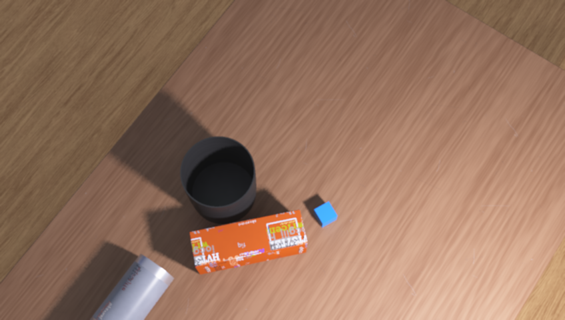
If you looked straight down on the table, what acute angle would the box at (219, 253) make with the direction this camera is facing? About 78 degrees.
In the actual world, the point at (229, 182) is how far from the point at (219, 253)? About 15.5 centimeters.
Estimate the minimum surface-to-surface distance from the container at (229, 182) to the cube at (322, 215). About 10.1 centimeters.
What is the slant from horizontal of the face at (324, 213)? About 0 degrees.
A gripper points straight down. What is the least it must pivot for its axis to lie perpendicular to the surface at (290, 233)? About 0 degrees.
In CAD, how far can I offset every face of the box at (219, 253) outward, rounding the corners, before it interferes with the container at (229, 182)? About 1.6 centimeters.
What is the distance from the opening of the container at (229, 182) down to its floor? About 11.7 centimeters.
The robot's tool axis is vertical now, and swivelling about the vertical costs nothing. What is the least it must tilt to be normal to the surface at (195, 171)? About 87 degrees.
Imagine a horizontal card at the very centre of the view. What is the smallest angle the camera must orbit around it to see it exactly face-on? About 18 degrees.
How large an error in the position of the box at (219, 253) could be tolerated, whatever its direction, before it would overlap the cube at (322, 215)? About 2.8 centimeters.
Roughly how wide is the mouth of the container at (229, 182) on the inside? About 11.3 centimeters.
